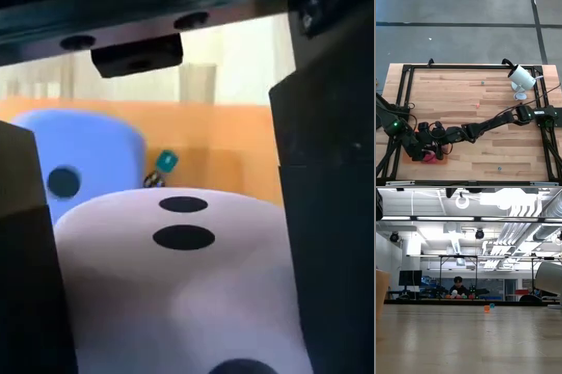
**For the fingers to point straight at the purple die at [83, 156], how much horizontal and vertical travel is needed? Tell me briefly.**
Approximately 1.7 inches left and 0.3 inches up.

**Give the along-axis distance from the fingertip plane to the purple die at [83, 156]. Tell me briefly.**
Something like 3.6 inches.

